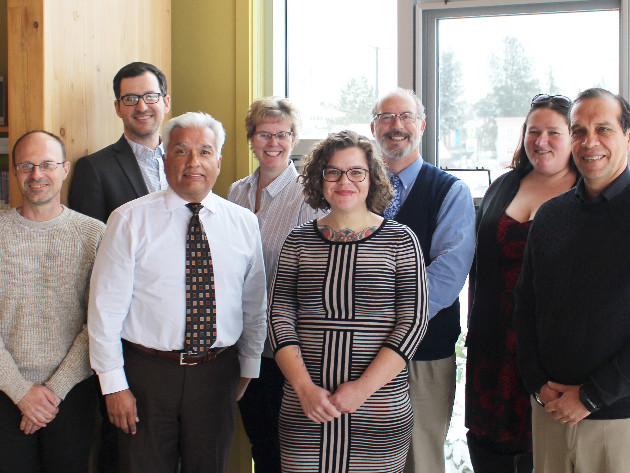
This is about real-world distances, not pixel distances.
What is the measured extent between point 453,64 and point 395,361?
73.9 inches

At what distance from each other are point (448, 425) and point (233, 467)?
1370 millimetres

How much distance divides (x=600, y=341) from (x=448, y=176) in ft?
2.79

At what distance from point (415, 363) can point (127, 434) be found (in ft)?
3.55

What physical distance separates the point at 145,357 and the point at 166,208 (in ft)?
1.72

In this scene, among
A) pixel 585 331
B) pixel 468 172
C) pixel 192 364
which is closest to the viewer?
pixel 585 331

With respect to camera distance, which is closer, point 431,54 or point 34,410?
point 34,410

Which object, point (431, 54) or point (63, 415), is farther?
point (431, 54)

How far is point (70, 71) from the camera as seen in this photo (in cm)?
228

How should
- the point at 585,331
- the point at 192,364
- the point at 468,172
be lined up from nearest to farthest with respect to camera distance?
the point at 585,331
the point at 192,364
the point at 468,172

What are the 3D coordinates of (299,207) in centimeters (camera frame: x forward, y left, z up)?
(217, 7, 13)

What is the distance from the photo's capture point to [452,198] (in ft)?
6.40

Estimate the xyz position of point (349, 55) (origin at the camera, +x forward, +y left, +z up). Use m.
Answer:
(3.02, -0.21, 1.08)

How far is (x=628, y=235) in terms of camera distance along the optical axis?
1429 mm

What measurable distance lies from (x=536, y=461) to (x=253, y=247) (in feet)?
4.06

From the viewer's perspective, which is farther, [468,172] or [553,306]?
[468,172]

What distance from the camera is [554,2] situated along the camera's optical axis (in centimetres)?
259

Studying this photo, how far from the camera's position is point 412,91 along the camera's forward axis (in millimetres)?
2335

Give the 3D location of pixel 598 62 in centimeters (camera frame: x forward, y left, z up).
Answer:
(254, -145, 88)

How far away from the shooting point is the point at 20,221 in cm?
192

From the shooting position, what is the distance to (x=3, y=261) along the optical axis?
74.0 inches

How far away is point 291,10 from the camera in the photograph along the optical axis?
3157 millimetres

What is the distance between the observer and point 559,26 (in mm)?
2599
